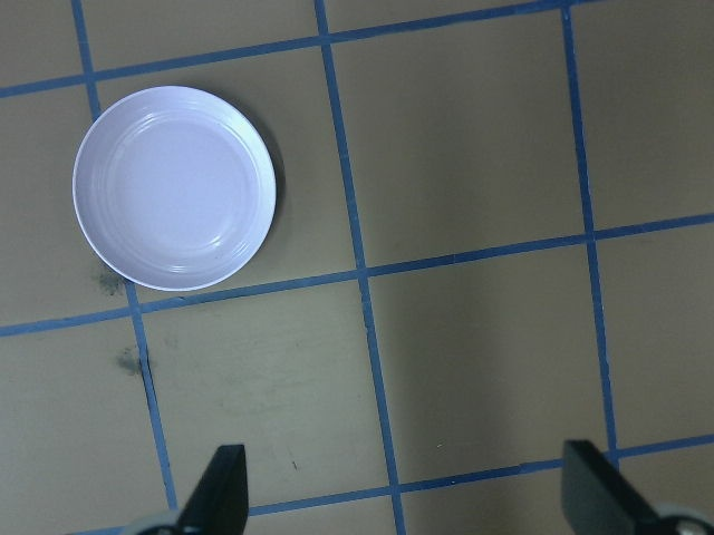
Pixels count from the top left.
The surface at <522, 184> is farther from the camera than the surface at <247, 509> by 38 cm.
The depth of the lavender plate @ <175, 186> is 52 cm.
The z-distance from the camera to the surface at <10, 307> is 53 cm.
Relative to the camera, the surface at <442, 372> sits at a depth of 54 cm.
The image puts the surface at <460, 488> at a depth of 56 cm.
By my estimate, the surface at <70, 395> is 54 cm from the camera.
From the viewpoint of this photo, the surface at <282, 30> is 51 cm away.
